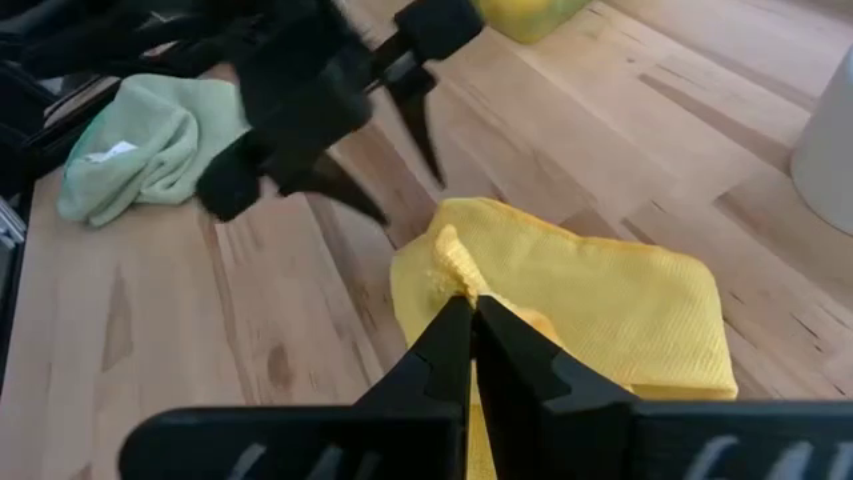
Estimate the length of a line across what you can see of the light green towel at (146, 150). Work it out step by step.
Physical span ≈ 19.3 cm
Opposite edges: (88, 221), (205, 80)
Span in the image = sqrt((205 - 88)^2 + (221 - 80)^2) = 183 px
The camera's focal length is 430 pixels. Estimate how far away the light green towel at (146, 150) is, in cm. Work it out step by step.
Depth = focal length * physical span / span in the image = 430 * 19.3 / 183 = 45.3 cm
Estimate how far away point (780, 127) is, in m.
0.27
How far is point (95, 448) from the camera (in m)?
0.31
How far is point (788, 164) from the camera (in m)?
0.25
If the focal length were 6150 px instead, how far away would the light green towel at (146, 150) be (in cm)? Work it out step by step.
Depth = focal length * physical span / span in the image = 6150 * 19.3 / 183 = 648.6 cm
